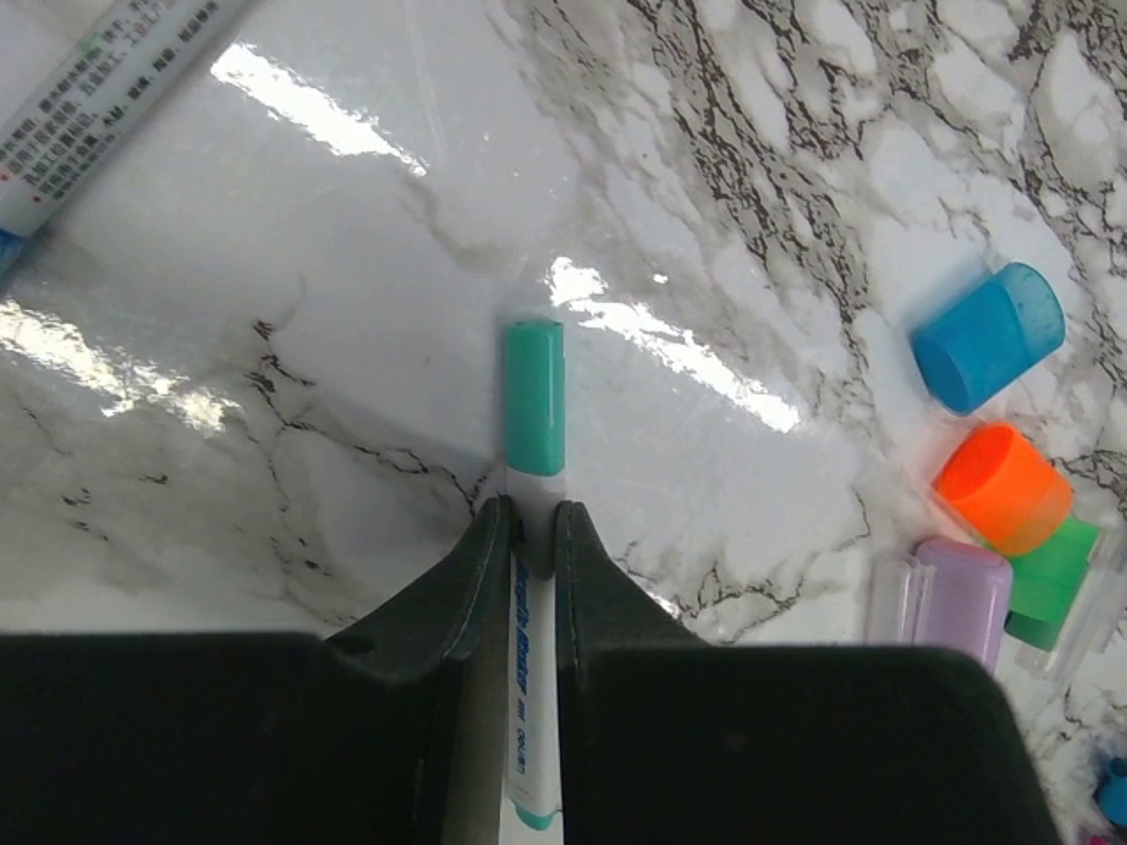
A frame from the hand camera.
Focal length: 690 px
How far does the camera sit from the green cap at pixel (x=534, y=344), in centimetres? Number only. 13.7
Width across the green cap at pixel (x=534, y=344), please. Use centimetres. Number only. 1.2
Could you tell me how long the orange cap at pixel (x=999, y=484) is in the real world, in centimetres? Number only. 3.5
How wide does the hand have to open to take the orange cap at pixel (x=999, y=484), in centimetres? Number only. 2.5
